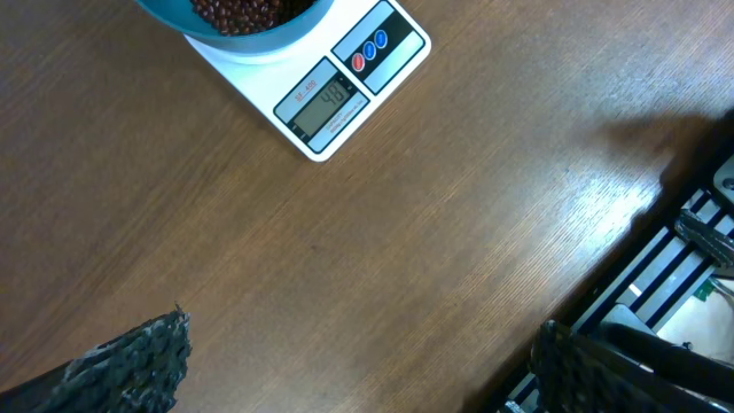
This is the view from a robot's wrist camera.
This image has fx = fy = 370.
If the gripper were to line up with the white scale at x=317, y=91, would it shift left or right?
Left.
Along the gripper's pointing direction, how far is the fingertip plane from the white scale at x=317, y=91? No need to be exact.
27 centimetres.
